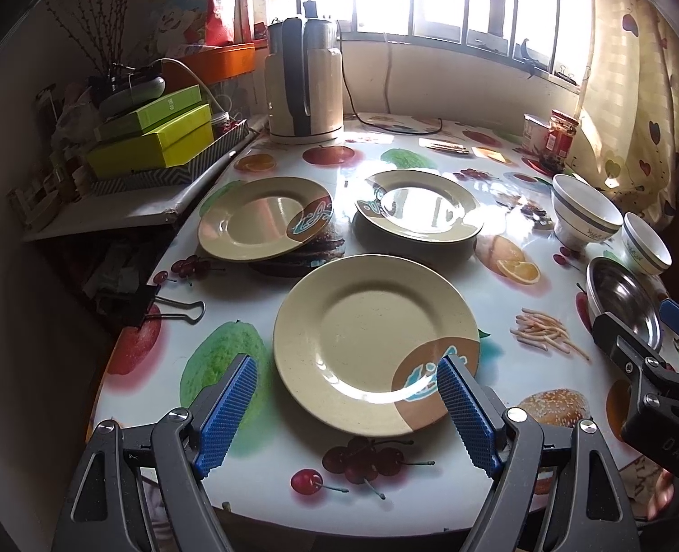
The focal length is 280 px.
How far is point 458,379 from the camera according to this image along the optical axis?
8.9 cm

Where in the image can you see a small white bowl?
(646,246)

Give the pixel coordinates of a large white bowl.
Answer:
(585, 214)

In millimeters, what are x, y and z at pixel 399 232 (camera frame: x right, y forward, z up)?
(55, 250, 40)

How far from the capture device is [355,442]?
148mm

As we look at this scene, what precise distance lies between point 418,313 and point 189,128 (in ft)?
1.545

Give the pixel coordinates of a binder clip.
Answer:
[174, 308]

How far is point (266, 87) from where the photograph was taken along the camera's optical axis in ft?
1.313

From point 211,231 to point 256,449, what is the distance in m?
0.215

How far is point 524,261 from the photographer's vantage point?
249 mm

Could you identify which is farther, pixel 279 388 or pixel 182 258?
pixel 182 258

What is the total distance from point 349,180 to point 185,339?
272 mm

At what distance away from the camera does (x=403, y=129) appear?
517 mm

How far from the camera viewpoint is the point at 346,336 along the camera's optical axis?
0.197 metres

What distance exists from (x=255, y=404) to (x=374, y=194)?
9.73 inches

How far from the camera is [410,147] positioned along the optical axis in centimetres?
43.9

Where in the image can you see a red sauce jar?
[561,134]

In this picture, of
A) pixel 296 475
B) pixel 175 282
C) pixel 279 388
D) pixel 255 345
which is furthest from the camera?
pixel 175 282

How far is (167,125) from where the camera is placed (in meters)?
0.336

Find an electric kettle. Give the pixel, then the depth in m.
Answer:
(303, 78), 0.323 m

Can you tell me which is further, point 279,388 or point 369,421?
point 279,388

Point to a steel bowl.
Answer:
(623,300)

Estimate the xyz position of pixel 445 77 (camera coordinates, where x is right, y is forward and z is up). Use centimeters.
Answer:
(26.9, 54.1, 51.3)
